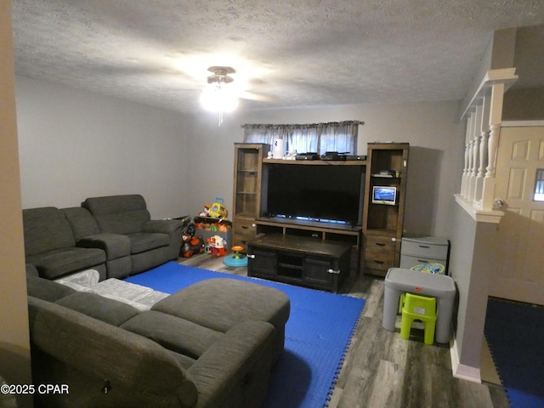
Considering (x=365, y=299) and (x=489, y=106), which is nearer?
(x=489, y=106)

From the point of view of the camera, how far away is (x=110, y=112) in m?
4.53

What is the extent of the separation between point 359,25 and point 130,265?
3.53m

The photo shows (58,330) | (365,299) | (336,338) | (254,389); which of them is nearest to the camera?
(58,330)

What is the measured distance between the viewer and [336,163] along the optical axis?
431 cm

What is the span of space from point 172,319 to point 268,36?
79.6 inches

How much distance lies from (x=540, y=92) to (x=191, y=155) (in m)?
5.14

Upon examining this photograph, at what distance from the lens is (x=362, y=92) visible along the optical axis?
379 cm

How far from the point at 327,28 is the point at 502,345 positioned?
113 inches

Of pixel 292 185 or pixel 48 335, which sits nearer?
pixel 48 335

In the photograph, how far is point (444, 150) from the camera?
4.18m

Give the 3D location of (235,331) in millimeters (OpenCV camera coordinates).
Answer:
(-192, 662, 1640)

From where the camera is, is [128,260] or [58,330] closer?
[58,330]

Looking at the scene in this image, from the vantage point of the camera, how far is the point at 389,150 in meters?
4.20

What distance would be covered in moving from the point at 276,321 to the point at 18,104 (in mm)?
3711

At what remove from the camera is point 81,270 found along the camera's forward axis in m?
3.37

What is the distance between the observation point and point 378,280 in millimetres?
4098

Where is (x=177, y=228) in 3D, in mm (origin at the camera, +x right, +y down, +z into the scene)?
(-1384, 354, 4598)

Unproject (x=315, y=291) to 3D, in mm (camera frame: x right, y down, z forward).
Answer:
(501, 1008, 3607)

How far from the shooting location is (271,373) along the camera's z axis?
7.25ft

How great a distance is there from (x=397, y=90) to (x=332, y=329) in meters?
2.74

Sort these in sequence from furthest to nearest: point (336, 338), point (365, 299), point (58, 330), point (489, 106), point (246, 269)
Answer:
1. point (246, 269)
2. point (365, 299)
3. point (336, 338)
4. point (489, 106)
5. point (58, 330)

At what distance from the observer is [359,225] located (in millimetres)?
4363
